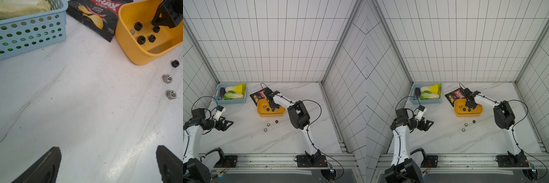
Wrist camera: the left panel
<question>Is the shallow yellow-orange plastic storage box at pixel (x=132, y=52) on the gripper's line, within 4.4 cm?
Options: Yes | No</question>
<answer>No</answer>
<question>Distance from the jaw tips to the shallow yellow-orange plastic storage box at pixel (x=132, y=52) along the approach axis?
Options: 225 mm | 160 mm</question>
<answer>225 mm</answer>
